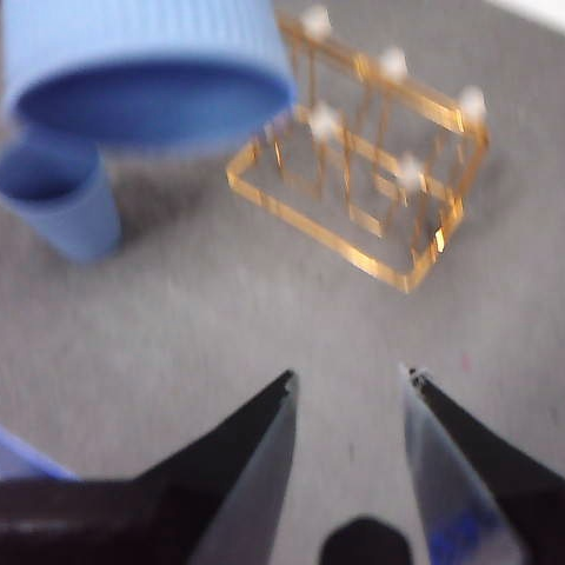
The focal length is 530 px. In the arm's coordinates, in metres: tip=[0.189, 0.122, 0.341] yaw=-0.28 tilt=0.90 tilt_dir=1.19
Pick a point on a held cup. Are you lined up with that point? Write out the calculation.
Held cup: at (151, 71)
Spot straight below the gripper: (302, 520)
Offset right in the picture ≈ -0.094 m
Offset up in the picture ≈ 0.170 m
Picture right, in the arm's axes = (cos(yaw), sin(yaw)) = (cos(-0.28), sin(-0.28)) = (0.961, -0.276)
Picture up, in the arm's axes = (-sin(yaw), cos(yaw)) = (0.276, 0.961)
Move = offset right * picture right + offset up * picture up = -0.094 * (0.961, -0.276) + 0.170 * (0.276, 0.961) = (-0.043, 0.189) m
New position = tip + move = (0.189, 0.122) + (-0.043, 0.189) = (0.146, 0.311) m
Length of the move = sqrt((-0.043)^2 + 0.189^2) = 0.194 m
Lined up (within 0.02 m)? 0.194 >= 0.02, so no
